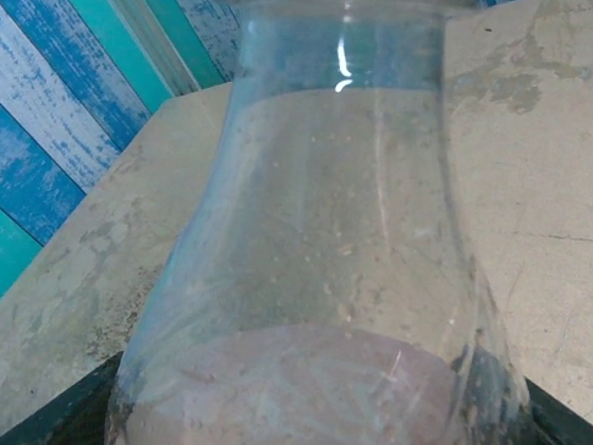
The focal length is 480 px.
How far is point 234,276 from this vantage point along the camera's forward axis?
7.7 centimetres

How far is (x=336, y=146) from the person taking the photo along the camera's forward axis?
77mm

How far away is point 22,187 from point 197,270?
0.599 meters

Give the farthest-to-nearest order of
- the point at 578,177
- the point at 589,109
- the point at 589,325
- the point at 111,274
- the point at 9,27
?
the point at 9,27 > the point at 111,274 > the point at 589,109 > the point at 578,177 > the point at 589,325

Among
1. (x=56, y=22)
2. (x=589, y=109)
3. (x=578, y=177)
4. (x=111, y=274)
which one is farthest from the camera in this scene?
(x=56, y=22)

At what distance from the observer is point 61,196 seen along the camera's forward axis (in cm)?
62.7

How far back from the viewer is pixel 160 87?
80.0 centimetres

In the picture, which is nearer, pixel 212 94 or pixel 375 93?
pixel 375 93

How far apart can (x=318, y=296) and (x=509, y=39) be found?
487 millimetres

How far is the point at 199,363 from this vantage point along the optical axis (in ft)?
0.229

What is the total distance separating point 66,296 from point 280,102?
0.466 meters

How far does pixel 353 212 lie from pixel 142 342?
41 mm

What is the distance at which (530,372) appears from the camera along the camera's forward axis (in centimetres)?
23.7

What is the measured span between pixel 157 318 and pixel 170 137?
0.613 m

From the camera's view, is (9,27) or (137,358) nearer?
(137,358)

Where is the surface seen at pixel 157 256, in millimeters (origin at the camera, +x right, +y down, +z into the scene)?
(-133, 32, 458)

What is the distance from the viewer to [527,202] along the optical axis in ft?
1.028

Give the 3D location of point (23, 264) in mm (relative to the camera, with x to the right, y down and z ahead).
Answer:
(-330, 51, 576)

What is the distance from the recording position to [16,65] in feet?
1.938

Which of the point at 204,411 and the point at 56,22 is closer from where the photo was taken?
the point at 204,411

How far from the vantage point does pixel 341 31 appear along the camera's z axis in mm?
72

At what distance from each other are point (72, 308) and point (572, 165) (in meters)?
0.438

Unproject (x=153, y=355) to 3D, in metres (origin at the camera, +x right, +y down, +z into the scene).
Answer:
(-0.023, 0.021, 0.076)
